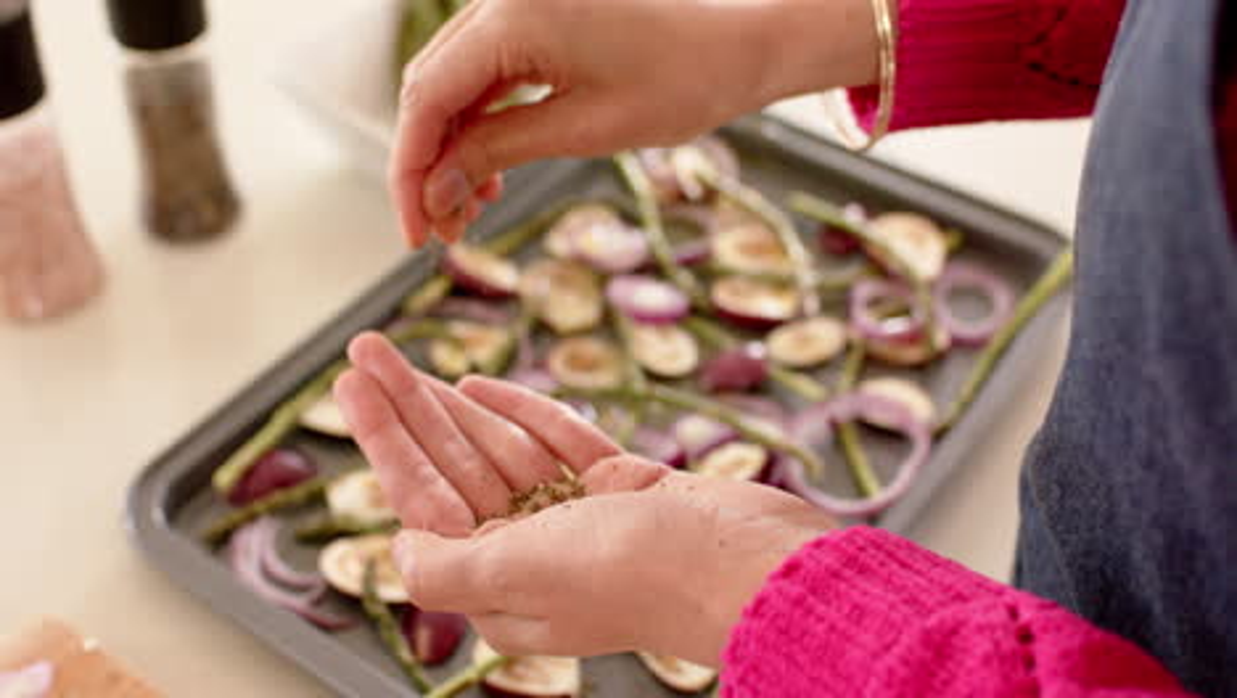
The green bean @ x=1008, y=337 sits 41.1 inches from the camera.
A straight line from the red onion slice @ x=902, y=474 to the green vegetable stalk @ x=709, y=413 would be 3.8 inches long.
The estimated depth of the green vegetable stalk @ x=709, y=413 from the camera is 39.7 inches.
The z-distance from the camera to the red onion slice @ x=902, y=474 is 38.7 inches.
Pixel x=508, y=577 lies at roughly 29.7 inches from the camera.
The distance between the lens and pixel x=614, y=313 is 42.4 inches.
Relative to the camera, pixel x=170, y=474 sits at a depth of 37.7 inches.
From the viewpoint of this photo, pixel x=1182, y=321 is 25.0 inches away.
